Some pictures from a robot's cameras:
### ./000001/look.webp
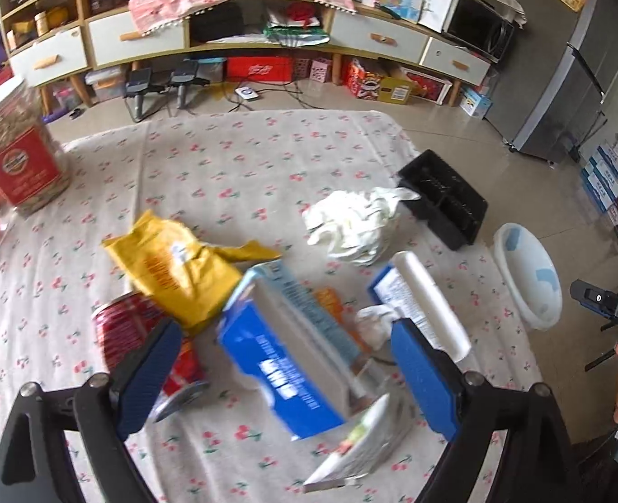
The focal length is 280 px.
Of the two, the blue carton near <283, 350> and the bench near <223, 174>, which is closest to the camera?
blue carton
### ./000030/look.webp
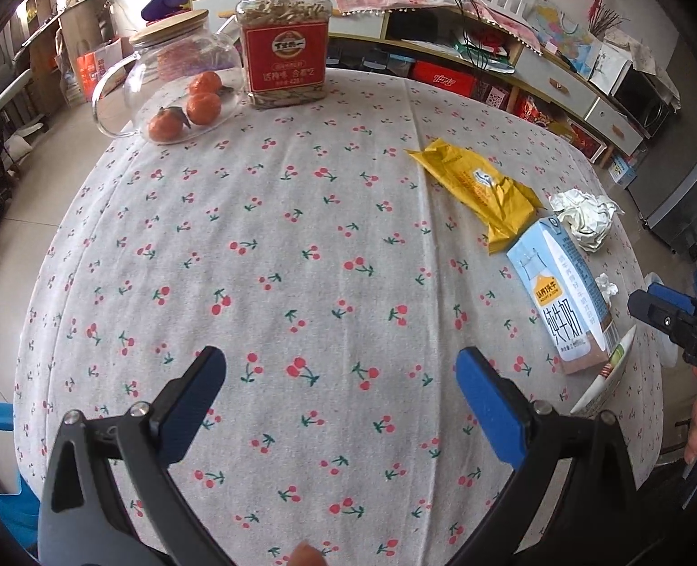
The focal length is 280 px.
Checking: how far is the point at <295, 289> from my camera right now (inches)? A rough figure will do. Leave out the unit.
7
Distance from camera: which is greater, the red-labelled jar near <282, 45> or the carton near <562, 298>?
red-labelled jar
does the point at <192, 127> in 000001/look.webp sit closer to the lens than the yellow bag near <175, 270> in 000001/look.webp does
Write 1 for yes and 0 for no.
0
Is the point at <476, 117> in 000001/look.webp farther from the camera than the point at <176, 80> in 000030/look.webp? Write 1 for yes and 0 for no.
1
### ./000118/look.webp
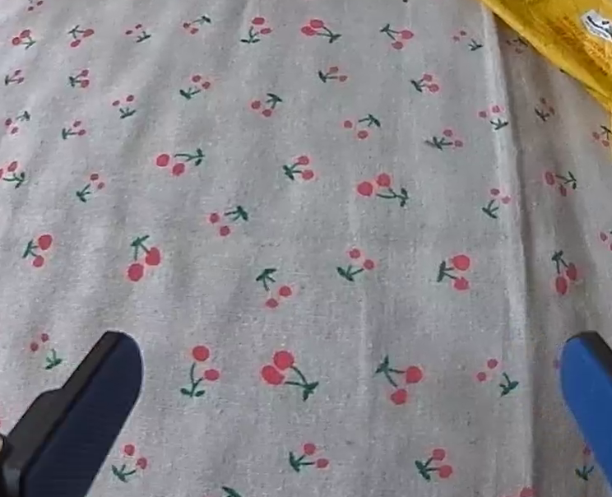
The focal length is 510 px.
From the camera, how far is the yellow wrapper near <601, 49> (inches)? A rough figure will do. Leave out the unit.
8
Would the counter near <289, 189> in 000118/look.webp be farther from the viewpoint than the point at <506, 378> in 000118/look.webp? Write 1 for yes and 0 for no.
1
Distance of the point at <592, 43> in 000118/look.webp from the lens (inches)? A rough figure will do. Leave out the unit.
8
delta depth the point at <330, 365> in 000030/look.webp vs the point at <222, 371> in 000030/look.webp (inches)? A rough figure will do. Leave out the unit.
2
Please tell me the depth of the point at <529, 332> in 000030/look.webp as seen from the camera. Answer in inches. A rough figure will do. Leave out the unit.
7
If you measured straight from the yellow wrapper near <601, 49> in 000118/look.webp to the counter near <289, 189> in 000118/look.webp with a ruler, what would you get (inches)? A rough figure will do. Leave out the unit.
7
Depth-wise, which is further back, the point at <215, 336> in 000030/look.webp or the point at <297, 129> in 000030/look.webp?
point at <297, 129> in 000030/look.webp
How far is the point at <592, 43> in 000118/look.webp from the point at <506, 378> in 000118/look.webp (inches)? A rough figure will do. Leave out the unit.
7
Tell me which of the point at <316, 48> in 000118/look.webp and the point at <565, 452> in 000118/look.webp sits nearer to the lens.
point at <565, 452> in 000118/look.webp
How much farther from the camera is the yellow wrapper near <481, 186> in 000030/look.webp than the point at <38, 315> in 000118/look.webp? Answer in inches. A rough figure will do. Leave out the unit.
2
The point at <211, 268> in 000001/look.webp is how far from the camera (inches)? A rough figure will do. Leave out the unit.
8
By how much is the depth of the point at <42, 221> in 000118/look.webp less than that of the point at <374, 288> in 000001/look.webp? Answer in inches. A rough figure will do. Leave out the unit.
2
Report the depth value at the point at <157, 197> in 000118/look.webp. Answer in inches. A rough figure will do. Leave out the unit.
7
